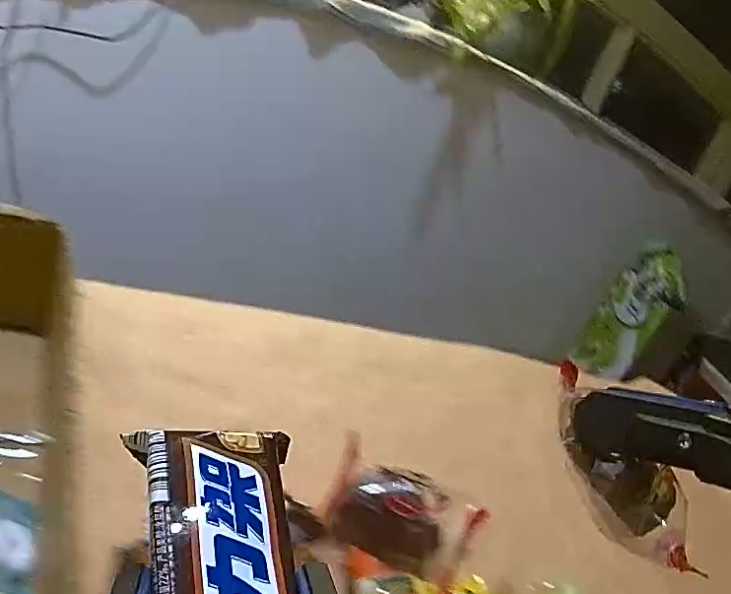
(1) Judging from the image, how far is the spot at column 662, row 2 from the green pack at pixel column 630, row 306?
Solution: 117.2 centimeters
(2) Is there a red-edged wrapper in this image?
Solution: Yes
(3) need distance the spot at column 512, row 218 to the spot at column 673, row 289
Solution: 31.7 centimeters
